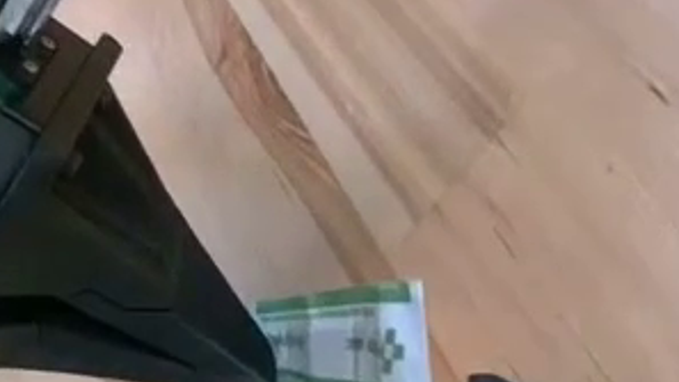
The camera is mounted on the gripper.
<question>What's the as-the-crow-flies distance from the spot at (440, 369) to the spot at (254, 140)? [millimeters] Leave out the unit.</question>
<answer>68</answer>
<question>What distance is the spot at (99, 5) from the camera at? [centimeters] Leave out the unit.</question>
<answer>22.5</answer>
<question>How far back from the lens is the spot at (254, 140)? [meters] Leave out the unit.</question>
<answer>0.165</answer>
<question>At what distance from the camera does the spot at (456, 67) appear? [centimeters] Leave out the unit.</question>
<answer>12.8</answer>
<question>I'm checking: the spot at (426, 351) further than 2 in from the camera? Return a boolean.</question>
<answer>true</answer>
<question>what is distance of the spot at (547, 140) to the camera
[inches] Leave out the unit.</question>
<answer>4.5</answer>
